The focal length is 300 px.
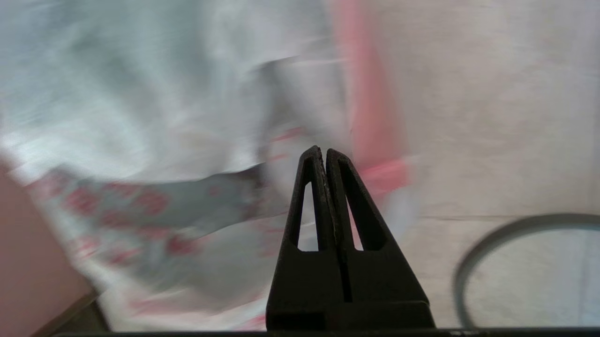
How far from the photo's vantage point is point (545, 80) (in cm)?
31.7

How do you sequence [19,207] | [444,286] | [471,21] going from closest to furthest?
1. [471,21]
2. [444,286]
3. [19,207]

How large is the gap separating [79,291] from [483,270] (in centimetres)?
81.2

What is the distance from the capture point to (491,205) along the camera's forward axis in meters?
0.376

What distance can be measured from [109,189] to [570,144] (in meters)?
0.441

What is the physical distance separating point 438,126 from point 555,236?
192 mm

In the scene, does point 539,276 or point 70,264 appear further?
point 70,264

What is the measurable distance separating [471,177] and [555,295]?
188 millimetres

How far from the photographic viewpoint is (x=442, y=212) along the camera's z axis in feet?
1.315

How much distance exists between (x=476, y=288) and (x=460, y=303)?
3.2 cm

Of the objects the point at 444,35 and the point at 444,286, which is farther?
the point at 444,286

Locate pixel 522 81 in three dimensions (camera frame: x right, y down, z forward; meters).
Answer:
(0.240, -0.093, 0.324)

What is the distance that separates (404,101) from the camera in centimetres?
37.4

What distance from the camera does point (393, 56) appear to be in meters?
0.361

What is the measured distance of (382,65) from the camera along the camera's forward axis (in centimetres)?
36.7

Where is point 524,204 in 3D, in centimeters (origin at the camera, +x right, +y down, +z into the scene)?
(27.0, 4.4, 36.1)

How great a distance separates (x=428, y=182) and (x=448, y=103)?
0.335 feet

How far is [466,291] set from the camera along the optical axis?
16.68 inches

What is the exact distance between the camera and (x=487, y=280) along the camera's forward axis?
40.7 centimetres

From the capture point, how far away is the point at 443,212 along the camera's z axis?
0.400 m

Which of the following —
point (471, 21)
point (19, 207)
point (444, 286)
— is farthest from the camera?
point (19, 207)

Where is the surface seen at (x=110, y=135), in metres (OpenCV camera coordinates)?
(-0.122, -0.021, 0.195)
